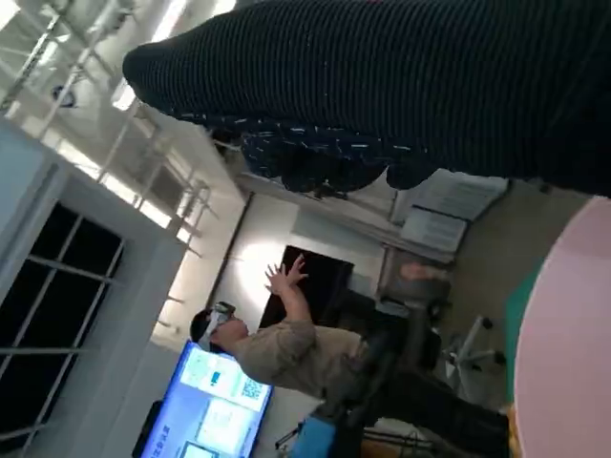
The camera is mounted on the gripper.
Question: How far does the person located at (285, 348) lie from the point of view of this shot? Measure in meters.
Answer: The camera is 1.240 meters from the person located at (285, 348).

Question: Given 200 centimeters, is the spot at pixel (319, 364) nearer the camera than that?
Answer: yep

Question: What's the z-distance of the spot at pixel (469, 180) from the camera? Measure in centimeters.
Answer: Approximately 243.5 centimeters.

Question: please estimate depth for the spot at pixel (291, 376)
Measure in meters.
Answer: It's roughly 1.276 meters from the lens.

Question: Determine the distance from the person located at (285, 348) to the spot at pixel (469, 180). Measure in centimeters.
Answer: Approximately 176.9 centimeters.

